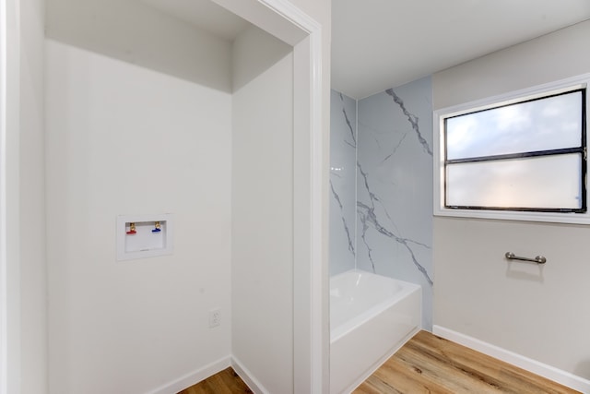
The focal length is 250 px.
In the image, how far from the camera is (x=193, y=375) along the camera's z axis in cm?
168

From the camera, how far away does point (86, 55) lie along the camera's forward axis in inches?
52.0

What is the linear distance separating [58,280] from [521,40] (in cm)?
331

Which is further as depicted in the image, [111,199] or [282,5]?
[111,199]

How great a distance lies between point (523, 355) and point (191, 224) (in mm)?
2620

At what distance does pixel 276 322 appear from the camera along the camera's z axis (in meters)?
1.49

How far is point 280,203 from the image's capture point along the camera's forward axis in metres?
1.47

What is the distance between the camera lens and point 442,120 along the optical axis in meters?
2.30

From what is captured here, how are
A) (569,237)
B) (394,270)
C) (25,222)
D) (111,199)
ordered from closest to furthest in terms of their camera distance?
(25,222) < (111,199) < (569,237) < (394,270)

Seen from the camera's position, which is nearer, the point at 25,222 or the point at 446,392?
the point at 25,222

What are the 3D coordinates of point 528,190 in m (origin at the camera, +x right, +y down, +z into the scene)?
(1.78, -0.05, 1.89)

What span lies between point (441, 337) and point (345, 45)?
2.61 meters

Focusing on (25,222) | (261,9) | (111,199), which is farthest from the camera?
(111,199)

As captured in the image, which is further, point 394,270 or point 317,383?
point 394,270

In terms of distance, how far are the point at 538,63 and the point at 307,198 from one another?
79.9 inches

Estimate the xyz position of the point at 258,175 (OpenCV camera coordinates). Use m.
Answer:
(-0.24, -0.14, 1.62)

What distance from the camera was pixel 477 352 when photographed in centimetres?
204

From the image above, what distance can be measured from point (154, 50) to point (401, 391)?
8.91 feet

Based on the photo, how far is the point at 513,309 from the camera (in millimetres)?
1904

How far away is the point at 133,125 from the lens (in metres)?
1.46

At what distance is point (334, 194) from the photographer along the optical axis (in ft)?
8.78

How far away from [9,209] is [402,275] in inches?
108

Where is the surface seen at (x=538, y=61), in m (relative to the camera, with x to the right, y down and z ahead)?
(1.77, -0.98, 1.80)
